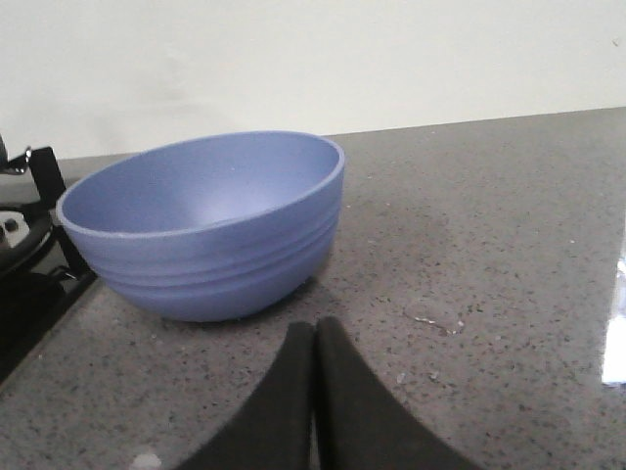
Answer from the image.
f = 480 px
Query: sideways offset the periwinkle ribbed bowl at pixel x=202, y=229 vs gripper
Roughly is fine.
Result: 2 inches to the left
